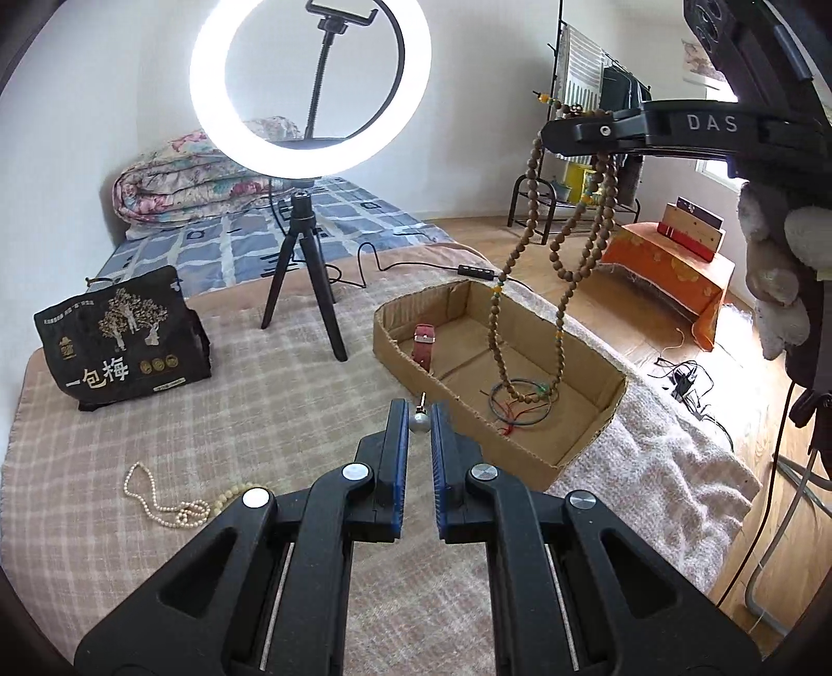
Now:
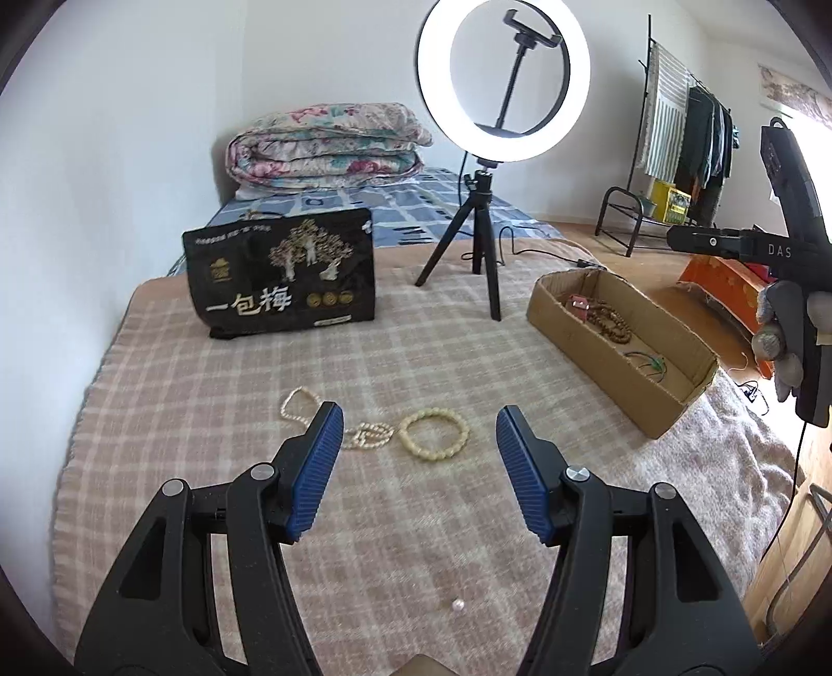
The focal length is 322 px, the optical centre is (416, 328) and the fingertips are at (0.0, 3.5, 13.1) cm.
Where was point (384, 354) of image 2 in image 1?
[211, 420]
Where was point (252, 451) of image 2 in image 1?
[107, 528]
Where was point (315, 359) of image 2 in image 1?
[152, 429]
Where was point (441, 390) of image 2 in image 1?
[259, 459]
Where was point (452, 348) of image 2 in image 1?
[279, 406]
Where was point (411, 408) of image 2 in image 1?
[228, 483]
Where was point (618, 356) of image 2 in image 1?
[464, 407]
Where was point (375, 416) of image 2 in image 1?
[197, 491]
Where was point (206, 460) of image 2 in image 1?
[79, 536]
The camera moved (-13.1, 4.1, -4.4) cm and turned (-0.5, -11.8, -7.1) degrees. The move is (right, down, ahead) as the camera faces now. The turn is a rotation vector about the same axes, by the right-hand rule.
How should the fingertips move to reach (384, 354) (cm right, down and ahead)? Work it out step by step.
In image 1: (211, 420)
Lens distortion: too large to triangulate
Estimated depth ≈ 36.6 cm
Right of the camera ≈ -3.7 cm
Down from the camera ≈ 3.1 cm
Offset = (right, down, depth) - fingertips = (-3.7, 3.1, 36.6) - (0.0, 3.5, 13.1) = (-3.7, -0.4, 23.5) cm
Between the fingers? no
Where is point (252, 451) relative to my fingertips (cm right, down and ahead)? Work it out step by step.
In image 1: (107, 528)
Lens distortion: too large to triangulate
Estimated depth ≈ 24.7 cm
Right of the camera ≈ -14.8 cm
Down from the camera ≈ 11.2 cm
Offset = (right, down, depth) - fingertips = (-14.8, 11.2, 24.7) - (0.0, 3.5, 13.1) = (-14.8, 7.7, 11.6) cm
Between the fingers? no
